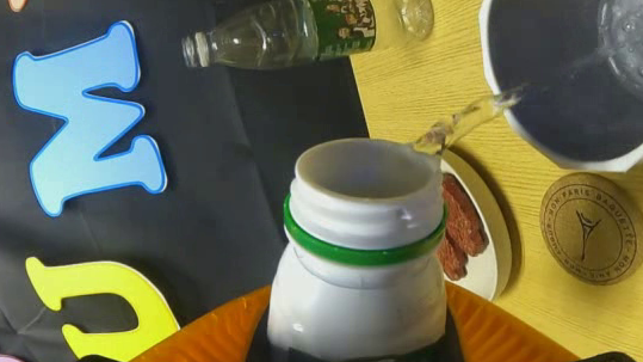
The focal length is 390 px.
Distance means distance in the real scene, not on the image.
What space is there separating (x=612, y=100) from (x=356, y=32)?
250mm

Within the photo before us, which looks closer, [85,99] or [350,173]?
[350,173]

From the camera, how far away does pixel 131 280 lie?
642 mm

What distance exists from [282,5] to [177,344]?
31.3 centimetres

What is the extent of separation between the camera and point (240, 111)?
67.4cm

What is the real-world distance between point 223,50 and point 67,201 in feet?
1.807

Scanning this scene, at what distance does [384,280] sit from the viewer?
0.314 ft

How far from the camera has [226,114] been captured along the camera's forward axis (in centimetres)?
67.4

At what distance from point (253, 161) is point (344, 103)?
202mm

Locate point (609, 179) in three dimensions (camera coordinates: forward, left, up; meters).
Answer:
(0.221, -0.199, -0.006)

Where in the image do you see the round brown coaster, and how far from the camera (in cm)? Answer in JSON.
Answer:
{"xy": [593, 228], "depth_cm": 24.3}

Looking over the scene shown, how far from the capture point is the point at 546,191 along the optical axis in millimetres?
288

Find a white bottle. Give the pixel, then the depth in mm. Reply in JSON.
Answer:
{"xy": [359, 282], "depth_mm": 96}

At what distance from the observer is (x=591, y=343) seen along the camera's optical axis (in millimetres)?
280

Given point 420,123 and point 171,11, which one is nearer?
point 420,123

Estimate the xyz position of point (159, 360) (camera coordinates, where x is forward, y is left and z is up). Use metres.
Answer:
(0.093, 0.046, -0.059)

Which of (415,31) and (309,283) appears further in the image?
(415,31)

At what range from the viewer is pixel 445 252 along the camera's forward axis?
451 mm

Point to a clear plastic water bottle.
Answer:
(303, 29)

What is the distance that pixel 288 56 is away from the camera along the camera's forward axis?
324 mm
